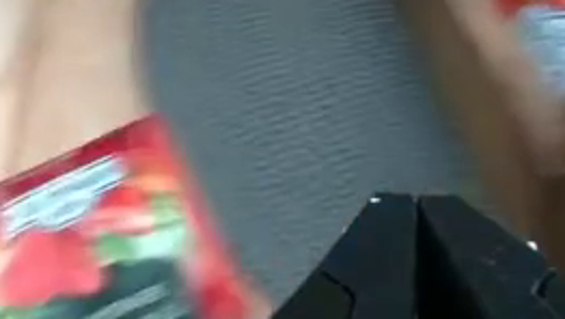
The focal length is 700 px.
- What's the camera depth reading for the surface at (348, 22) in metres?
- 0.232 m
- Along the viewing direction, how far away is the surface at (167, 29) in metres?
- 0.245 m
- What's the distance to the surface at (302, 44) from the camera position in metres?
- 0.230 m
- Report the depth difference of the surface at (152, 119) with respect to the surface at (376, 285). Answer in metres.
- 0.147 m
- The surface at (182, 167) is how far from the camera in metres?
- 0.207 m
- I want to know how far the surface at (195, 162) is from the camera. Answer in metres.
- 0.208 m
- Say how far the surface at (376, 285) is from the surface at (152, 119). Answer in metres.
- 0.157 m
